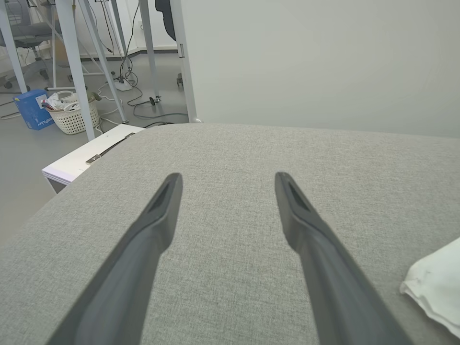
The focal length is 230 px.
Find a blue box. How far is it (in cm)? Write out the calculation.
Location: (31, 108)
Edge pixels: (28, 91), (42, 128)
Size in pixels = √((42 - 28)² + (128 - 91)²) = 40 px
Physical size ≈ 21.5 cm
Depth = focal length · physical size / size in pixels = 230 · 21.5 / 40 = 123.6 cm
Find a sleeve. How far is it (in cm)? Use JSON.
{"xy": [440, 283], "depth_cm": 16.2}
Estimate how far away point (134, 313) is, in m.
0.060
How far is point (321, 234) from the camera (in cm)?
7.1
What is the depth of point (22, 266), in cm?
21.7
